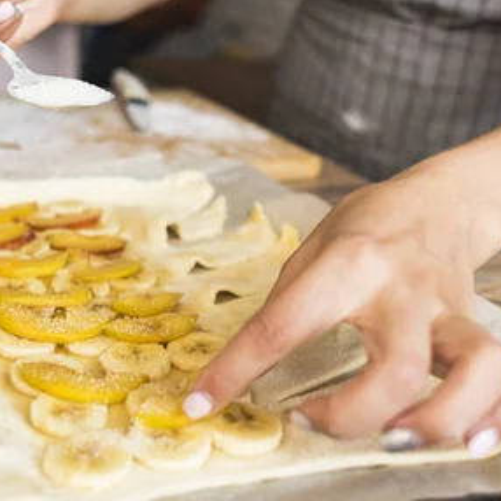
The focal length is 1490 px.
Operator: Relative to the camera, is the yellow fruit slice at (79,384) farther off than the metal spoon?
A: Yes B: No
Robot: B
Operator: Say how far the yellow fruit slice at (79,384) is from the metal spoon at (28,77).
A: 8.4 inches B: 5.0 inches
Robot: A
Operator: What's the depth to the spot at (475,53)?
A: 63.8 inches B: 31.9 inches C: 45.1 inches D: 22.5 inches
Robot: C
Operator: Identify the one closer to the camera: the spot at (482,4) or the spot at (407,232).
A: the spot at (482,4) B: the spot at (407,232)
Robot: B
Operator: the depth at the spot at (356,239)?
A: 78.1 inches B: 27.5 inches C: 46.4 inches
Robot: B
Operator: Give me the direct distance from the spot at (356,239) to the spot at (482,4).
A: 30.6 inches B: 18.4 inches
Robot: B
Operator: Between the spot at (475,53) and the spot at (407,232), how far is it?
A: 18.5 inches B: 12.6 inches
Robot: A
